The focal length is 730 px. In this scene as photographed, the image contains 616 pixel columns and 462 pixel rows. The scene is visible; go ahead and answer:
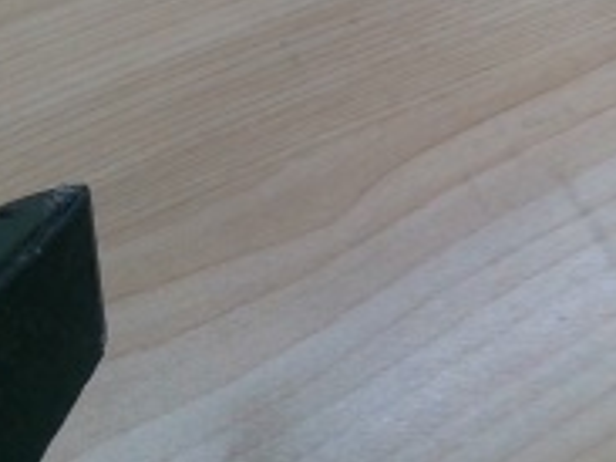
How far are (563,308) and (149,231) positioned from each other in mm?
93

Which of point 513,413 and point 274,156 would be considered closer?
point 513,413

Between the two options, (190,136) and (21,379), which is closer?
(21,379)

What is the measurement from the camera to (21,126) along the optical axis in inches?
7.41

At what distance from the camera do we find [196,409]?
0.504ft

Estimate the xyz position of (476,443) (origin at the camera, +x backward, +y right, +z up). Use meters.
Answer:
(-0.143, 0.033, -0.041)

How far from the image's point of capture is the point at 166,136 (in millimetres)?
181

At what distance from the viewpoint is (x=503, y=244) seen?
0.519ft

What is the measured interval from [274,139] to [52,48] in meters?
0.070

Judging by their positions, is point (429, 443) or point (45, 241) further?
point (429, 443)

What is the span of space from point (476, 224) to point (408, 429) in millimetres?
46

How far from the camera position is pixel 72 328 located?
0.288 ft

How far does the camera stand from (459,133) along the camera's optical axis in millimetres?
170

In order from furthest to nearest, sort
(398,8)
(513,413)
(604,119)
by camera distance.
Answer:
(398,8), (604,119), (513,413)

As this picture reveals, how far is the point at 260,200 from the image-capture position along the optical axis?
170 mm

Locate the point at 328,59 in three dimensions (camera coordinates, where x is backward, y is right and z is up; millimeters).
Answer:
(-184, 5, 44)

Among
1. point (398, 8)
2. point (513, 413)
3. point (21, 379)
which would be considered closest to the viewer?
point (21, 379)

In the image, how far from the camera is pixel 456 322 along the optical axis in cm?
15.3

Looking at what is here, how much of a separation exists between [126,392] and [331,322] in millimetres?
45

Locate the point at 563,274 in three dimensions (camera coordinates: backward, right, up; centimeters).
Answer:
(-15.4, 5.4, -0.9)

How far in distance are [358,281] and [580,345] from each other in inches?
1.87

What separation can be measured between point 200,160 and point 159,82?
0.088 ft

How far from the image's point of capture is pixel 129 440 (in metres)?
0.153
